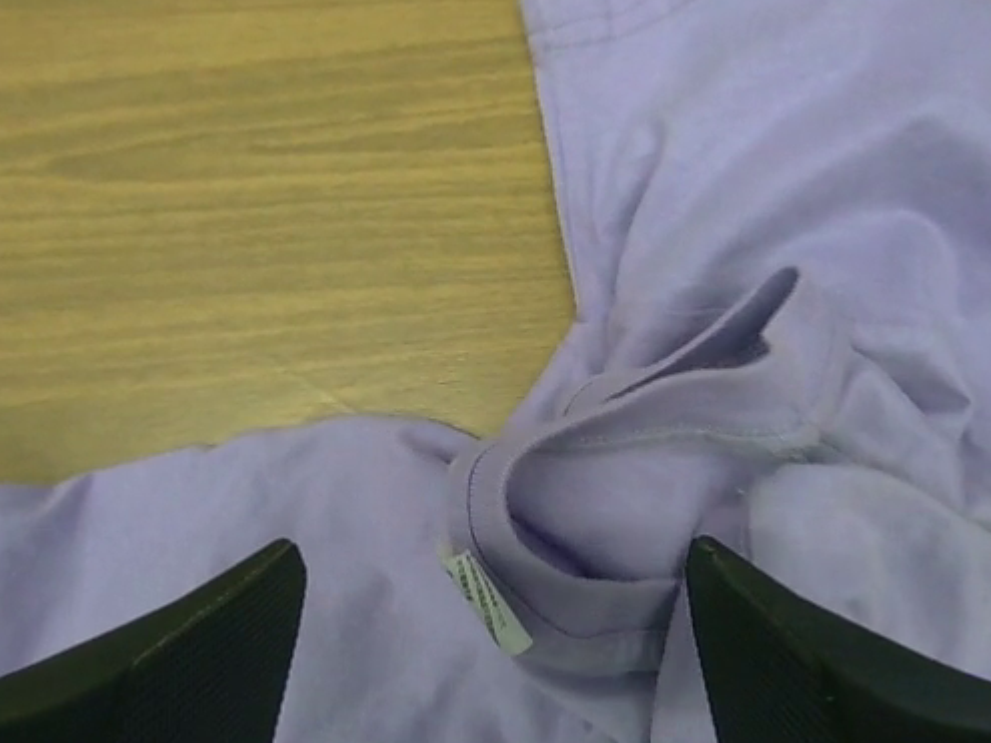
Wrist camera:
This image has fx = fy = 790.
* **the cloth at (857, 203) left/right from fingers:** right by 0.097 m
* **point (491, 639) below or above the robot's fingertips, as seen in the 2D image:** below
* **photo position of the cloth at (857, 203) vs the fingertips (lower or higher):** higher
